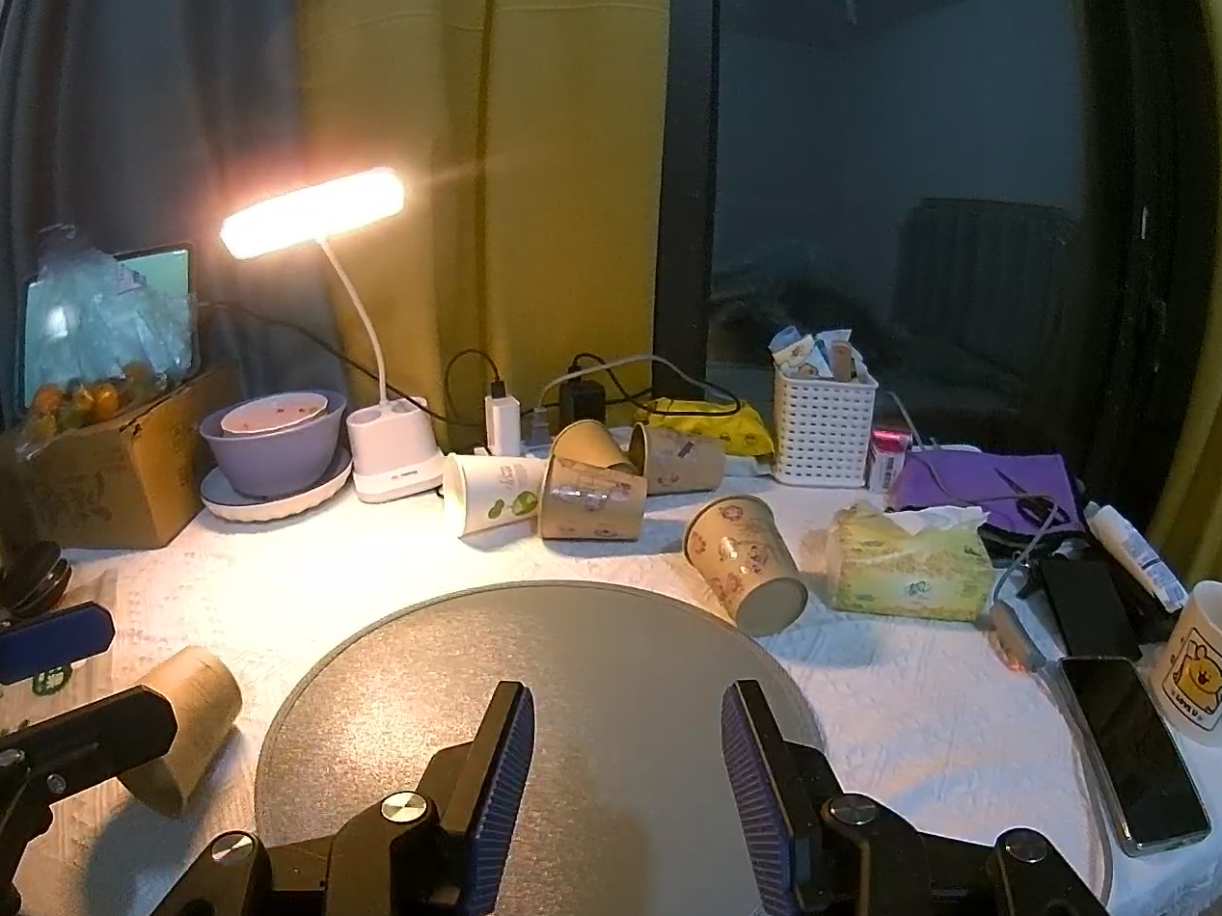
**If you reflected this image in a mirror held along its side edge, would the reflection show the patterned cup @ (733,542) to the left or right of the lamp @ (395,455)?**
left

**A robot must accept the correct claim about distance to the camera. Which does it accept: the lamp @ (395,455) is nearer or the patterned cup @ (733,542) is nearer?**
the patterned cup is nearer

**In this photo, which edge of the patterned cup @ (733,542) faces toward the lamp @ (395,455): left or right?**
left

